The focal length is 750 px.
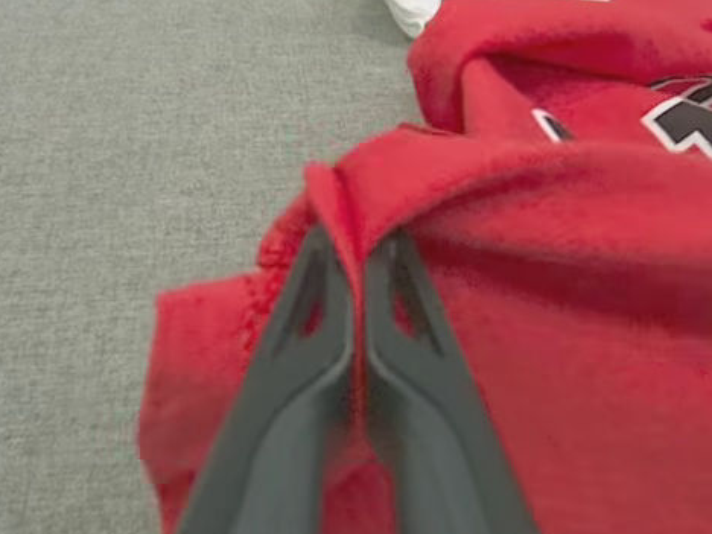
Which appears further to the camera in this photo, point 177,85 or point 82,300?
point 177,85

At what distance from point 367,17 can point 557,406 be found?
0.189m

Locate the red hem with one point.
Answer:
(336, 198)

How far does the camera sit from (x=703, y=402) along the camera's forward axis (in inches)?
5.87

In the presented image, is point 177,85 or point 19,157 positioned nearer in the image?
point 19,157

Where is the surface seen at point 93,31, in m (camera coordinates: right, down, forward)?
(-0.099, -0.090, 0.273)

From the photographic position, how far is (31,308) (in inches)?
7.10

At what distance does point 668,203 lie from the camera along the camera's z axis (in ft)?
0.477

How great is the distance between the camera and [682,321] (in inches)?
5.89

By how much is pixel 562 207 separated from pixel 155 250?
10.6cm

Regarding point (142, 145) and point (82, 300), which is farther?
point (142, 145)

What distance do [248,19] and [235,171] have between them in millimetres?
95

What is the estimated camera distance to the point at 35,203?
20.4cm

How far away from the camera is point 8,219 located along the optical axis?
0.655 feet

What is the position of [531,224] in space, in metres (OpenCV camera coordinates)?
(0.032, -0.008, 0.136)

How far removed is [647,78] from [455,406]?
18.3 cm

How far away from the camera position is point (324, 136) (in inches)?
8.98

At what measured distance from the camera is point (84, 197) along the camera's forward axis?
0.206m
